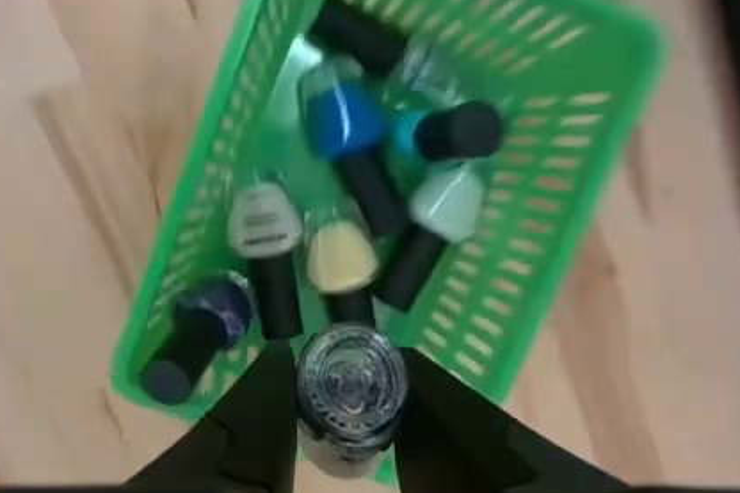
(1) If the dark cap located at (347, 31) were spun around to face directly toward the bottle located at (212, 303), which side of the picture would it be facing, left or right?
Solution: left
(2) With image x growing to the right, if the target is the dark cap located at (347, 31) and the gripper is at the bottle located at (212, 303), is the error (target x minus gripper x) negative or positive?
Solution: positive
